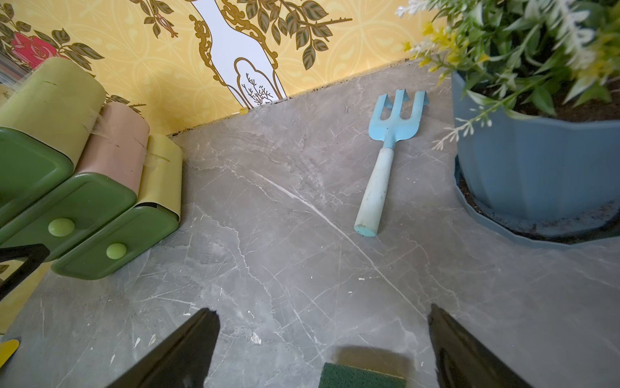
which direction does the light green knob at pixel (117, 249) need to go to line up with the gripper, right or left as seen in the picture?
Options: right | left
-> right
Relative to the round green knob at pixel (61, 227), where is the light green knob at pixel (117, 249) along the camera's left/right, up/down and forward/back axes?
Options: 26 millimeters left; 42 millimeters up; 55 millimeters forward | 26 millimeters right; 42 millimeters down; 55 millimeters forward | 26 millimeters left; 42 millimeters down; 55 millimeters forward | 26 millimeters right; 42 millimeters up; 55 millimeters forward
-> 26 millimeters right; 42 millimeters down; 55 millimeters forward
